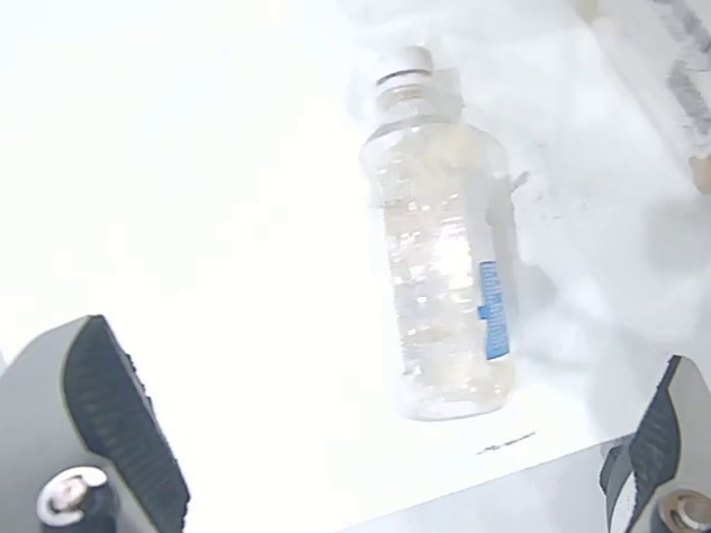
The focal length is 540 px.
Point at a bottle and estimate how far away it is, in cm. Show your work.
Position in the image: (435, 171)
Endpoints: (416, 47), (472, 414)
Apparent size = √((472 − 416)² + (414 − 47)²) = 371 px
Physical size ≈ 18.5 cm
Distance = focal length × physical size / apparent size = 540 × 18.5 / 371 = 26.9 cm
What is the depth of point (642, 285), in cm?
27.6
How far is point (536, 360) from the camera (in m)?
0.300
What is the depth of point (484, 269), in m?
0.259
